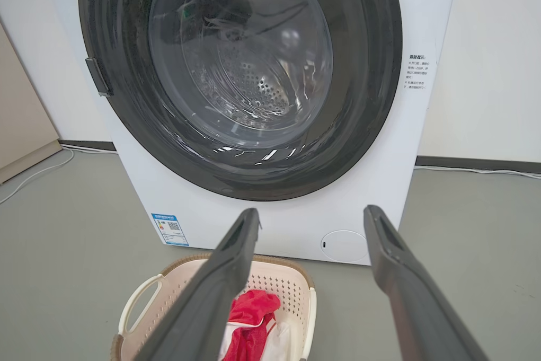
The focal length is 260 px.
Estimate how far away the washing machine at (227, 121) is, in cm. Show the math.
Physical size ≈ 58.6 cm
Opposite edges: (105, 121), (423, 121)
Size in pixels = 423 − 105 = 318 px
Depth = focal length × physical size / size in pixels = 260 × 58.6 / 318 = 47.9 cm
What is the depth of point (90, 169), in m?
1.094
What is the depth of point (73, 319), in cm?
55.7
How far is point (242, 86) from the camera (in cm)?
47.4
